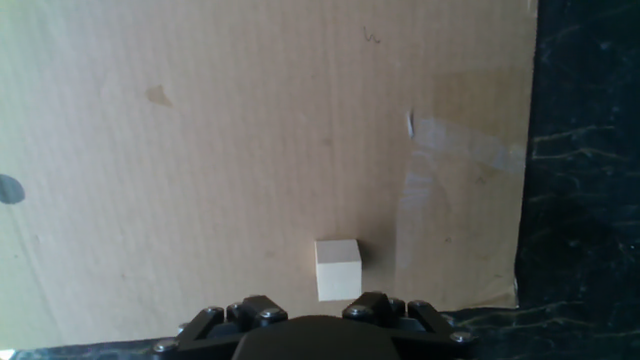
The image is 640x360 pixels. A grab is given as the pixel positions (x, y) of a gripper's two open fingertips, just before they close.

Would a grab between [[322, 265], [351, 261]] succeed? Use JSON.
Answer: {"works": false, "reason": "too_narrow"}

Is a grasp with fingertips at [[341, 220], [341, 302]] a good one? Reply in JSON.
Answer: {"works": true}

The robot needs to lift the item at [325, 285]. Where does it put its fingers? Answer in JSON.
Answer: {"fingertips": [[300, 265], [372, 260]]}

